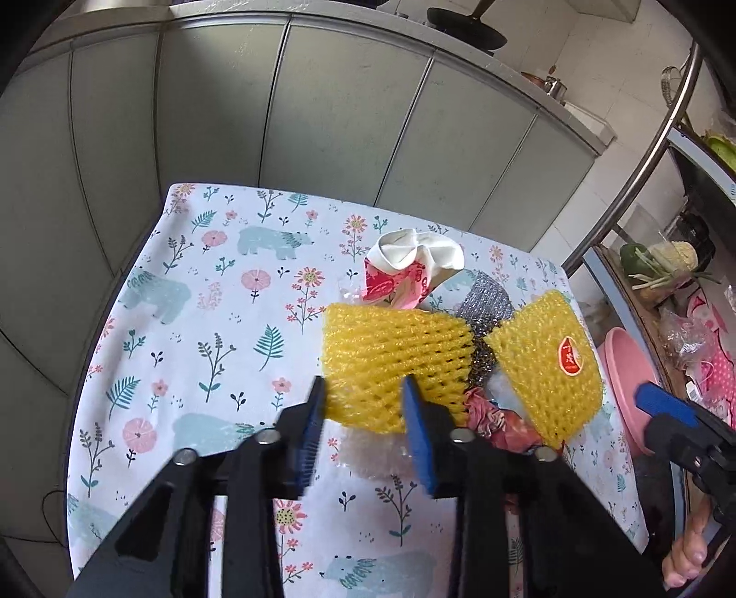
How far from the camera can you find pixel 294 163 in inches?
30.21

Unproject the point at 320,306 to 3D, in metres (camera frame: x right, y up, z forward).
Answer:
(-0.033, 0.005, 0.204)

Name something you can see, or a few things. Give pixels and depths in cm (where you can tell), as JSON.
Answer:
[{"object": "yellow net", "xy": [396, 364]}, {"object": "table", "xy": [193, 322], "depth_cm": 16.4}]

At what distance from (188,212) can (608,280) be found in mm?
727

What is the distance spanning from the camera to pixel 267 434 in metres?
0.079

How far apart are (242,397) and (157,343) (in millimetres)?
68

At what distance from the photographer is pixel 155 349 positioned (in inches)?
5.64

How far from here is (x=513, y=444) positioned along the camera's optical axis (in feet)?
0.380

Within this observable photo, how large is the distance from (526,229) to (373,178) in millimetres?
695

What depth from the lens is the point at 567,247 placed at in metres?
0.935

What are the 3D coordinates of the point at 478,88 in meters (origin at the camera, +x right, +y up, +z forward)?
(0.328, 0.656, 0.585)

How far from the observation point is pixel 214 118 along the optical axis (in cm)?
59.1

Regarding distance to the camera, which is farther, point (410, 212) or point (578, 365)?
point (410, 212)

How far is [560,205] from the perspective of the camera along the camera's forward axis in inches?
36.44

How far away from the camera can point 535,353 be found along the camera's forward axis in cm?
11.9

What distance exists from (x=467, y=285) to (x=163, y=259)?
27.6cm

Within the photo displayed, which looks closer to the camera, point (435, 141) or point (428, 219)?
point (435, 141)

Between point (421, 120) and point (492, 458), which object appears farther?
point (421, 120)
